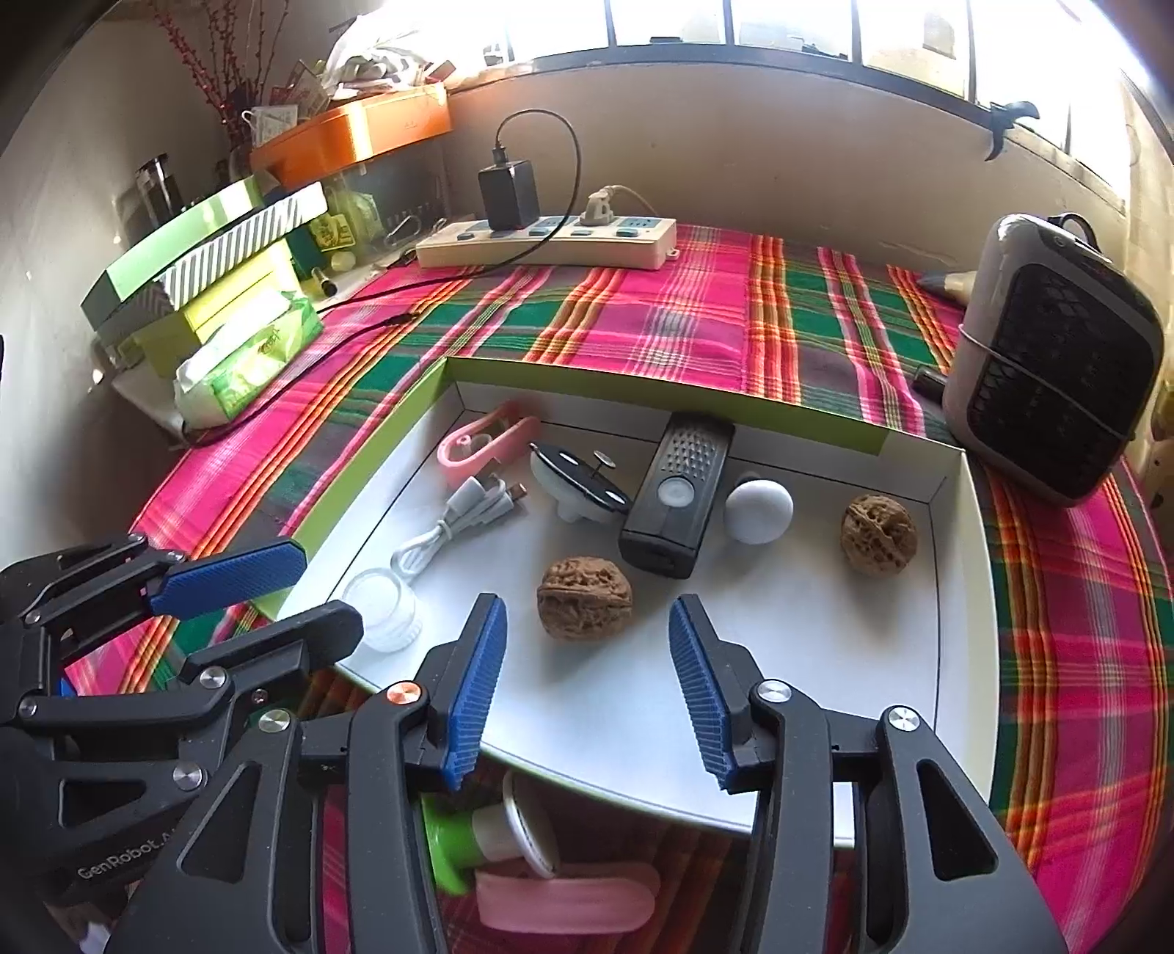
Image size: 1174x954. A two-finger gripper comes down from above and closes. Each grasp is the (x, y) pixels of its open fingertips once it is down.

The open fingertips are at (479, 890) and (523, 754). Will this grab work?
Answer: No

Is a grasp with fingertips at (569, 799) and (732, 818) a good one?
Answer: No

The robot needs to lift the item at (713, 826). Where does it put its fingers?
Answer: [[602, 842], [633, 760]]

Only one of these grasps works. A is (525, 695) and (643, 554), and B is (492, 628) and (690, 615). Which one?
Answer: B

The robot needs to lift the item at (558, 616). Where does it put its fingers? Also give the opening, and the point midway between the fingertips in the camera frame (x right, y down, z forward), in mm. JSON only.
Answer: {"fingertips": [[515, 619], [666, 606]], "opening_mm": 50, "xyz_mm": [2, 40, 144]}

